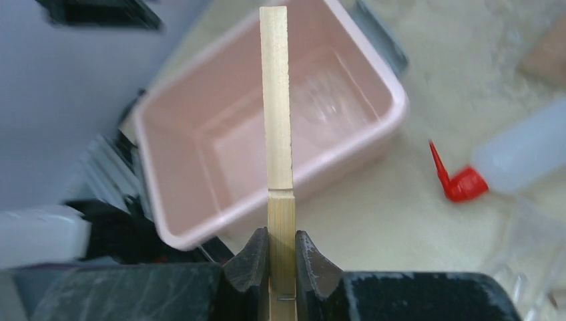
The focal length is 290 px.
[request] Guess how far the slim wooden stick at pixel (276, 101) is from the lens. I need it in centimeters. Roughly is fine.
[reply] 12 centimeters
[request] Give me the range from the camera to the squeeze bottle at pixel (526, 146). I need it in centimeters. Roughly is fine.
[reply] 33 centimeters
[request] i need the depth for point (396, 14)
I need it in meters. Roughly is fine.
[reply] 0.44 meters
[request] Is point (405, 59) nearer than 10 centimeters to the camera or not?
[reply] no
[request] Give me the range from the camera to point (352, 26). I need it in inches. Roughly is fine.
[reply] 11 inches
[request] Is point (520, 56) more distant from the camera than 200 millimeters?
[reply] yes
